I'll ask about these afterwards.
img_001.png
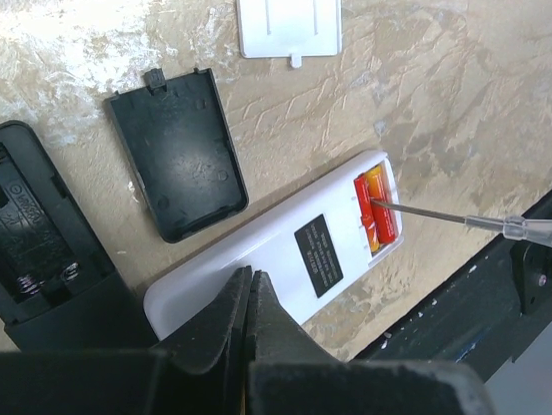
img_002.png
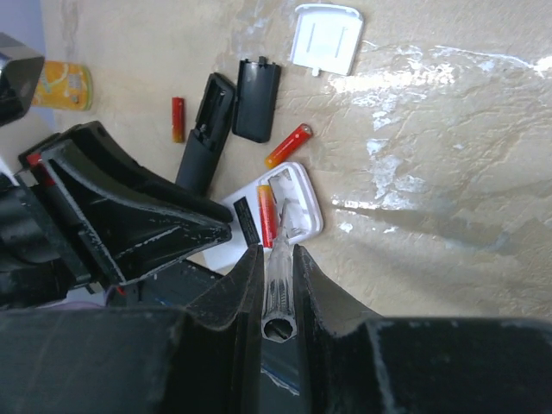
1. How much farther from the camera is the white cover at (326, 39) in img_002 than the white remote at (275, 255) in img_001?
4.7 cm
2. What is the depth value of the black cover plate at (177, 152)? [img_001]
14.5 cm
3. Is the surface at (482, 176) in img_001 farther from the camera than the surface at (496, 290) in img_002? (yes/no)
yes
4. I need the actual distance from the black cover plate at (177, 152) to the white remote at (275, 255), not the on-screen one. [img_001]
5.7 cm
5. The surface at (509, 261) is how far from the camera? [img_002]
16.0 cm
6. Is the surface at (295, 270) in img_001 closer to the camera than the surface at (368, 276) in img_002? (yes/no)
yes
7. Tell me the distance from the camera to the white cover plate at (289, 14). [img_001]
16.0 cm
